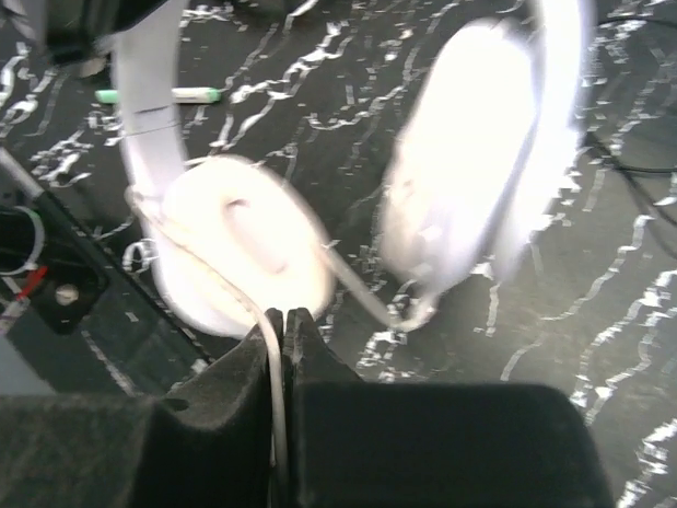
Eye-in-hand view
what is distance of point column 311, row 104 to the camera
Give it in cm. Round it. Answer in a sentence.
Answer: In camera coordinates, point column 311, row 104 has a depth of 40 cm.
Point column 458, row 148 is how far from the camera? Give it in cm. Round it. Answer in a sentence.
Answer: Seen from the camera, point column 458, row 148 lies at a depth of 14 cm.
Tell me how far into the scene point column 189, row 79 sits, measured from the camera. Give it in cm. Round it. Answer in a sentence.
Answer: The depth at point column 189, row 79 is 43 cm.
